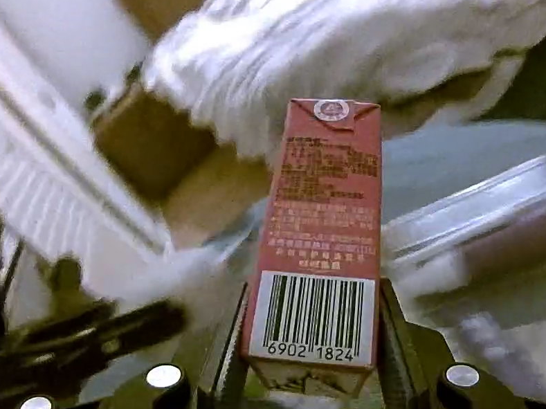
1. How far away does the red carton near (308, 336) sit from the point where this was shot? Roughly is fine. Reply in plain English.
The red carton near (308, 336) sits about 10 centimetres away.
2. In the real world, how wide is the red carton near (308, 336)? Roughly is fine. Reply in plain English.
Around 3 centimetres across.
